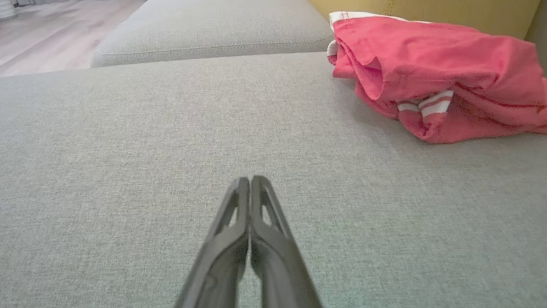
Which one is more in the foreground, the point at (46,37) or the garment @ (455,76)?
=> garment @ (455,76)
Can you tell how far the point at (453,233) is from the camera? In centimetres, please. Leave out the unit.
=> 19.5
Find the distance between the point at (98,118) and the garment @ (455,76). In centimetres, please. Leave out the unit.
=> 29.6
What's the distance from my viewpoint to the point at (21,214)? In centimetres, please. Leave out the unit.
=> 19.3
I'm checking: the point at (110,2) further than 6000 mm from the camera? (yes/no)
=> no
